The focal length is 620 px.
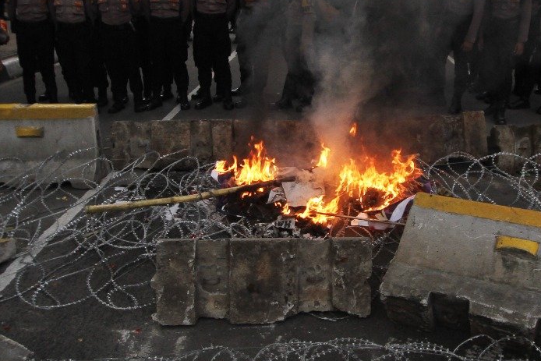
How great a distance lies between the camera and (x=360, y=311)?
4.18 meters

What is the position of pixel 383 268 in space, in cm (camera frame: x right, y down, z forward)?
(87, 66, 474)

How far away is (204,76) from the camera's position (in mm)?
8746

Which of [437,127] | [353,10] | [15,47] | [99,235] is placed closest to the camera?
[99,235]

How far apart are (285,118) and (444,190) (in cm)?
215

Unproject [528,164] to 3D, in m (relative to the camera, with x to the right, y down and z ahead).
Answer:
(2.71, -0.18, 6.30)

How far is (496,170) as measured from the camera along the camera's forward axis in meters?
6.27

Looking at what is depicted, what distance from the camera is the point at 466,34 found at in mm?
8236

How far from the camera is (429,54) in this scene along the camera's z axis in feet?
28.9

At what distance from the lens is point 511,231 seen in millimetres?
3912

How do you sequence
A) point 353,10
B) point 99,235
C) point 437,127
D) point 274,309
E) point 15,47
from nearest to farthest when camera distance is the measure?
1. point 274,309
2. point 99,235
3. point 437,127
4. point 353,10
5. point 15,47

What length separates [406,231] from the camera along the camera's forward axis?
13.8ft

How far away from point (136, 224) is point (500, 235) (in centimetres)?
295

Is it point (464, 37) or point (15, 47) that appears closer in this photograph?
point (464, 37)

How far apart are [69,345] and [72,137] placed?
2.65 meters

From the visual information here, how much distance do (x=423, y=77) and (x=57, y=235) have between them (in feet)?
19.4

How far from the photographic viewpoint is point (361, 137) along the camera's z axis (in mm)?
6055

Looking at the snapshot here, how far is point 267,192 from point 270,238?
4.08 feet

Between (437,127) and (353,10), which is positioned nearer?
(437,127)

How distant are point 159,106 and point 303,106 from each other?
212 centimetres

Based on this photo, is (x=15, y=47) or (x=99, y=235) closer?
(x=99, y=235)

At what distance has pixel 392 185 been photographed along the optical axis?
18.3 ft

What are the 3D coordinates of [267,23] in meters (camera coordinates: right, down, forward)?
(-0.03, -2.42, 9.29)
